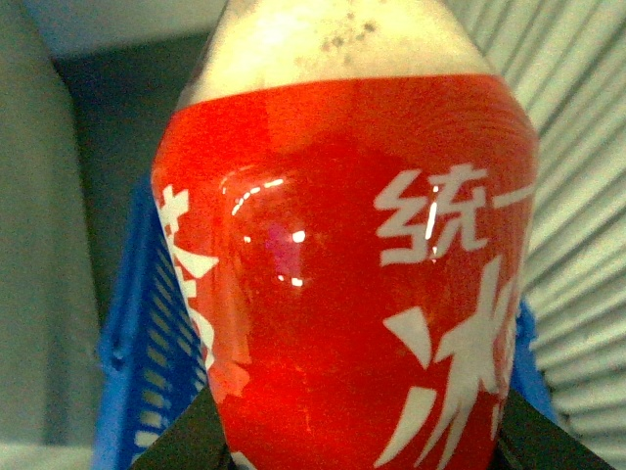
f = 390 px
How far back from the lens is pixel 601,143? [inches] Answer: 12.9
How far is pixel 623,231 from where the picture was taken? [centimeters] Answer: 33.5
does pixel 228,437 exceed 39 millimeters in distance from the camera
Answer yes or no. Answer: yes
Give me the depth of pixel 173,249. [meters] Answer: 0.071
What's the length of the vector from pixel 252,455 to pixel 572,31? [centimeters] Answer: 40.1
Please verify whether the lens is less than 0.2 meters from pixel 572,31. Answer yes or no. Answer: no
